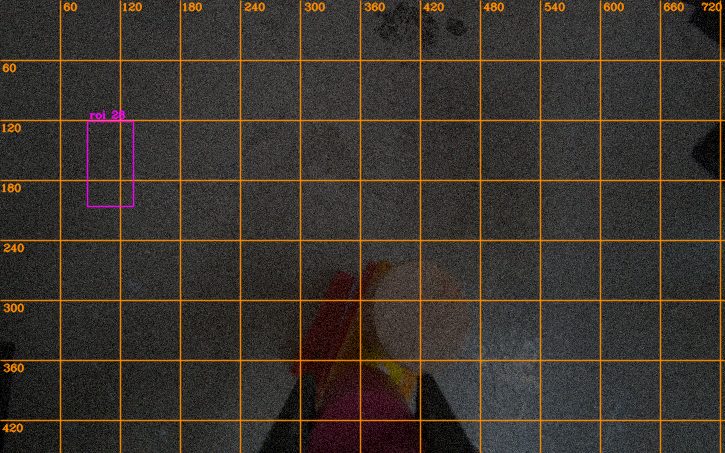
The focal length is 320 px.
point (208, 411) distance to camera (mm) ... 185
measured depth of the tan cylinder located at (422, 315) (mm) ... 93
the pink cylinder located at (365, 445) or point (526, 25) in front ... pink cylinder located at (365, 445)
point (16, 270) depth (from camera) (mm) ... 192
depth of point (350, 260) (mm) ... 215
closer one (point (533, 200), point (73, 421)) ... point (73, 421)
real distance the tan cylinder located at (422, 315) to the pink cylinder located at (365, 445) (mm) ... 33
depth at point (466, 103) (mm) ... 258
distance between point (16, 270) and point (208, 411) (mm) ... 140
